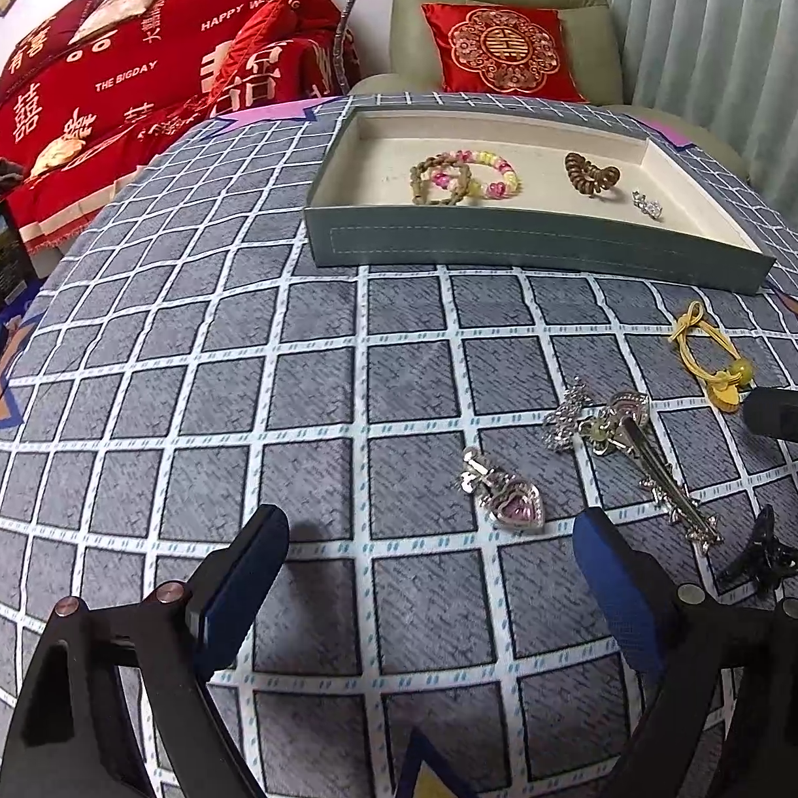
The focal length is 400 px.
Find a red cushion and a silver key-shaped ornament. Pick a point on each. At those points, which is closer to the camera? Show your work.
Red cushion: pixel (520, 66), depth ≈ 78.6 cm
Silver key-shaped ornament: pixel (513, 502), depth ≈ 12.6 cm
Comparison: 12.6 < 78.6
Closer: silver key-shaped ornament
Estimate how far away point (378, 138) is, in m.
0.310
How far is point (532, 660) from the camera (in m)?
0.099
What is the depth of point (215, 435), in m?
0.140
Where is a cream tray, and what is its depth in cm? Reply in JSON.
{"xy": [360, 214], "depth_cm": 17.1}
